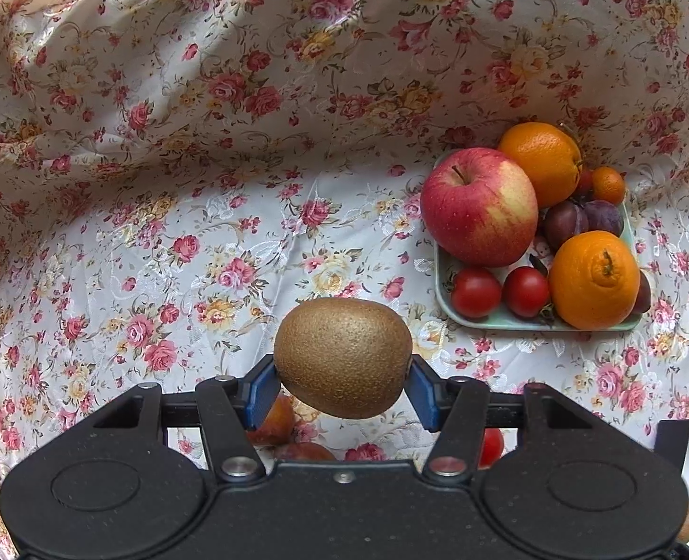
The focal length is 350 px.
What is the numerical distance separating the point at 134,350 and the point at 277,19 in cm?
25.6

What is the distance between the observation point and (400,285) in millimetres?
238

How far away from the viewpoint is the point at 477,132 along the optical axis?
24.7 cm

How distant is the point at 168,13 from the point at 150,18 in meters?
0.016

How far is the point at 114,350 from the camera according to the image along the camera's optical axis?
23.5 cm

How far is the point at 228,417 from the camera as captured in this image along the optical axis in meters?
0.078

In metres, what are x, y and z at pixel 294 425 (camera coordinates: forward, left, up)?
(0.201, 0.031, -0.089)

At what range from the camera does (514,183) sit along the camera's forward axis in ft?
0.577

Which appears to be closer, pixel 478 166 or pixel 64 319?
pixel 478 166

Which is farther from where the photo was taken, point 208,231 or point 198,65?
point 208,231

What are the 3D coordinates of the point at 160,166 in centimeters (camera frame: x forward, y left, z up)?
(28.9, 17.3, 10.7)

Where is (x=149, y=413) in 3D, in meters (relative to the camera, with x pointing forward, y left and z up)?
(0.077, 0.050, -0.035)

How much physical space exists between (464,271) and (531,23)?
0.176m

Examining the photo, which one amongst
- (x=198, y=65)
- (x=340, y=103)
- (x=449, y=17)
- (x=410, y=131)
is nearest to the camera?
(x=449, y=17)

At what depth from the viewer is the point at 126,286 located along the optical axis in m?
0.253

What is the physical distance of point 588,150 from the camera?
0.235 meters

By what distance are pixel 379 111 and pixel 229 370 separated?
212mm

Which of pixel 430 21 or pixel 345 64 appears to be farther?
pixel 345 64

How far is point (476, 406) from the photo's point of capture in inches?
3.30

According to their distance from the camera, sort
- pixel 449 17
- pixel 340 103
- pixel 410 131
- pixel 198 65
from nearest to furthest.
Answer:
pixel 449 17
pixel 198 65
pixel 340 103
pixel 410 131

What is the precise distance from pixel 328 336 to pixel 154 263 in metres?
0.202

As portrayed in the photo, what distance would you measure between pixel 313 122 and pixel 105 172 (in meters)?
0.201

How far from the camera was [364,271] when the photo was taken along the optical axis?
0.245 m
